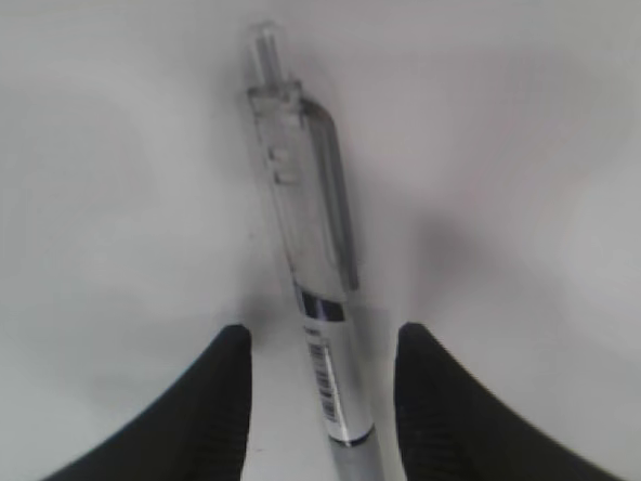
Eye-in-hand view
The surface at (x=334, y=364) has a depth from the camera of 12.1 cm.
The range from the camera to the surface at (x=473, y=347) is 13.2 cm.
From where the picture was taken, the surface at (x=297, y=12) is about 10.1 cm away.
